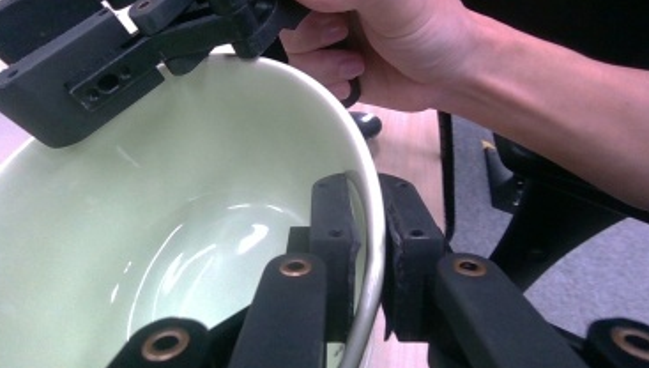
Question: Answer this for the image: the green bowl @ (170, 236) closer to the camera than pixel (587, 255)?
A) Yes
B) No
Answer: A)

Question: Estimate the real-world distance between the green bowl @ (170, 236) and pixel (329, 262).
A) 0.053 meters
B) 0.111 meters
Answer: B)

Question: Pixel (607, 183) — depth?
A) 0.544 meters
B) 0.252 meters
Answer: B)

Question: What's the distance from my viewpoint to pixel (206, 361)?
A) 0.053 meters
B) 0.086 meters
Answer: A)

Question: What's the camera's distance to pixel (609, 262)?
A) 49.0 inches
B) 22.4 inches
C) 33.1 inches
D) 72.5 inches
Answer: A)

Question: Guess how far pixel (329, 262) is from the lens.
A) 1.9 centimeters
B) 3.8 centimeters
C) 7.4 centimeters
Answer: C)

